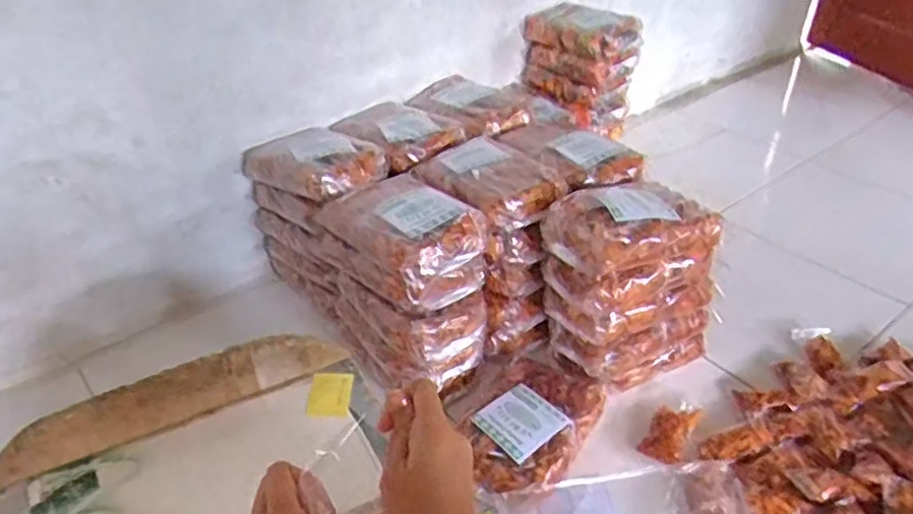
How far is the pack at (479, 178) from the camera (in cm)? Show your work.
Opposite edges: (411, 171), (567, 191)
Actual size ≈ 24.7 cm
Size in pixels = √((567 − 411)² + (191 − 171)²) = 157 px
Focal length ≈ 670 px
Depth = focal length × actual size ÷ size in pixels = 670 × 24.7 ÷ 157 = 105.4 cm
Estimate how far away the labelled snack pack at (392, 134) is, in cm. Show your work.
Opposite edges: (329, 126), (466, 139)
Actual size ≈ 24.9 cm
Size in pixels = √((466 − 329)² + (139 − 126)²) = 138 px
Depth = focal length × actual size ÷ size in pixels = 670 × 24.9 ÷ 138 = 120.9 cm
